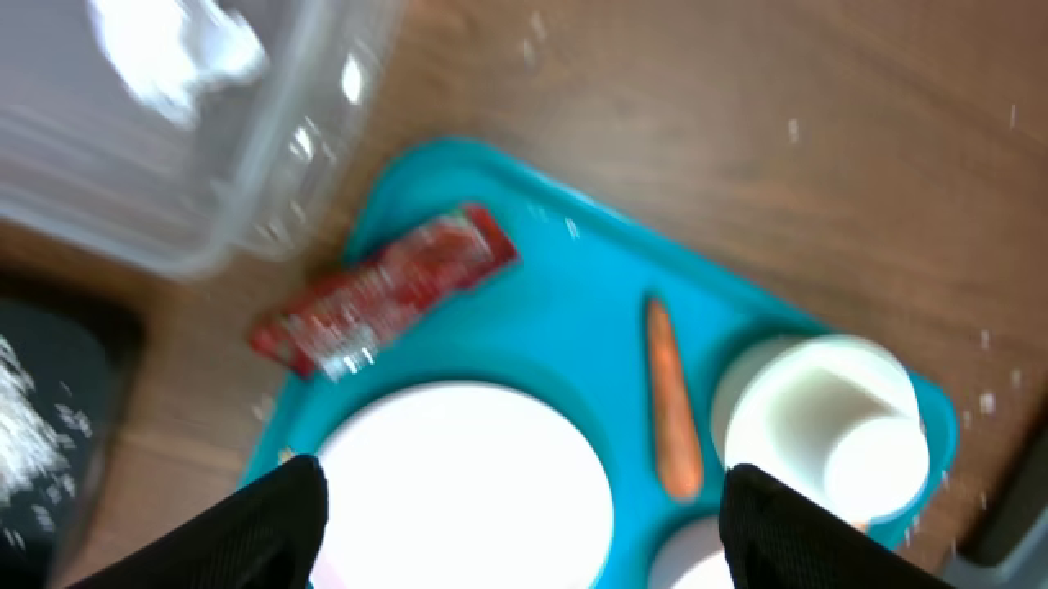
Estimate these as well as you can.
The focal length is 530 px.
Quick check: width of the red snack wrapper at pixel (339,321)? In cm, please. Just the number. 4.4
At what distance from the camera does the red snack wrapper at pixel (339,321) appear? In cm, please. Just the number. 27.8
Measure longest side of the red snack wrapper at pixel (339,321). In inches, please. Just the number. 5.2
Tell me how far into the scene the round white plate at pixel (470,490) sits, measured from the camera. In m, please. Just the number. 0.329
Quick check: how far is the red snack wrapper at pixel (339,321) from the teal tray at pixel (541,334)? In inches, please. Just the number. 4.5
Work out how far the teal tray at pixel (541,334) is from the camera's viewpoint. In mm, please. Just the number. 319
